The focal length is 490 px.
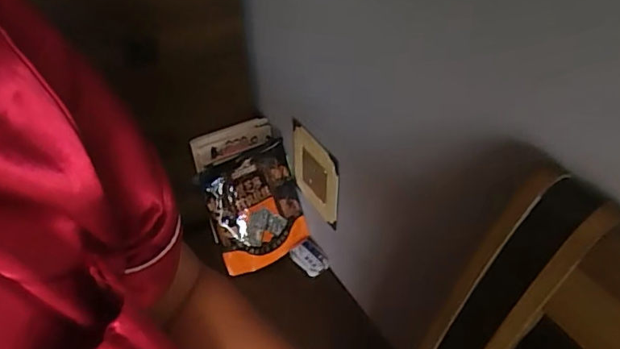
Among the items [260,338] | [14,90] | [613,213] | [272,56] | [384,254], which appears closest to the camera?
[14,90]

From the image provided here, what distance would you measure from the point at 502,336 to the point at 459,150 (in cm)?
27.3

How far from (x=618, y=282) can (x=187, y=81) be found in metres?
0.900

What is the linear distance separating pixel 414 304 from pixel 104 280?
0.765m

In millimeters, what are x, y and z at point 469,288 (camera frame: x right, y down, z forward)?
(160, 115, 486)

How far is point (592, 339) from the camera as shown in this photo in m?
0.399

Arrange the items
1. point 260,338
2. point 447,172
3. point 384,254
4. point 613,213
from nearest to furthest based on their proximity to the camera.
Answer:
point 260,338 → point 613,213 → point 447,172 → point 384,254

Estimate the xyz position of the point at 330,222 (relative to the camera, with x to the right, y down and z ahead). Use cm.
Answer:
(4.6, 10.3, 103.9)

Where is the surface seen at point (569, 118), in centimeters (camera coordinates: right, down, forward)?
(33.2, -7.2, 61.7)

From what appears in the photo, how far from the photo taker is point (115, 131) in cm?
21.6

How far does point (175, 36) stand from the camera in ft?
3.324

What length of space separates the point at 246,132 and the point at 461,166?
59.8 cm

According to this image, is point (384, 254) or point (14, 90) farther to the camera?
point (384, 254)

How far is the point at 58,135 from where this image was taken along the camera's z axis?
15.9 centimetres

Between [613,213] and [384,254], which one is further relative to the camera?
[384,254]

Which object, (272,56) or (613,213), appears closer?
(613,213)

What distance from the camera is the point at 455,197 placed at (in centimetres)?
71.4

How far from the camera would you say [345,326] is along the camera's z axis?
1028mm

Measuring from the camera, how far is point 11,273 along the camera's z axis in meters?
0.147

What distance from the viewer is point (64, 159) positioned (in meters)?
0.161

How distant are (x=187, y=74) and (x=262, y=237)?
15.67 inches

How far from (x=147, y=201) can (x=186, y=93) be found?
880mm

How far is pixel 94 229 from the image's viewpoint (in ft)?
0.593
